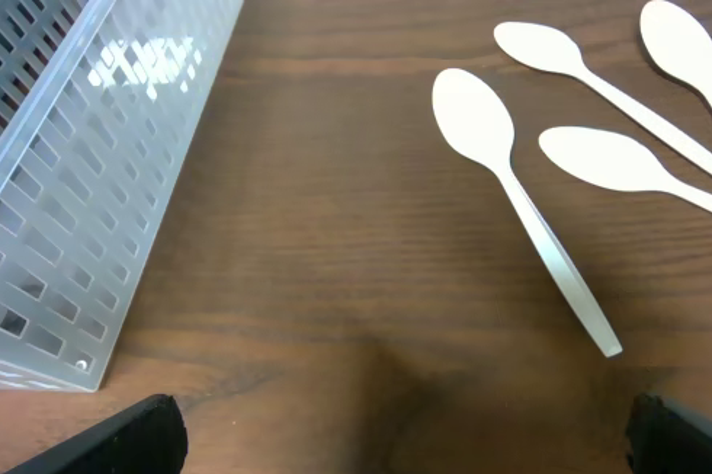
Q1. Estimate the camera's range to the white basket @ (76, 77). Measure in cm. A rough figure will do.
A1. 18 cm

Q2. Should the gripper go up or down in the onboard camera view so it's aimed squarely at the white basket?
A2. Up

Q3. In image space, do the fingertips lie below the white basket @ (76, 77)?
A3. Yes

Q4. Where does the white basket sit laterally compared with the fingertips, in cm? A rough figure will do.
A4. Left: 12 cm

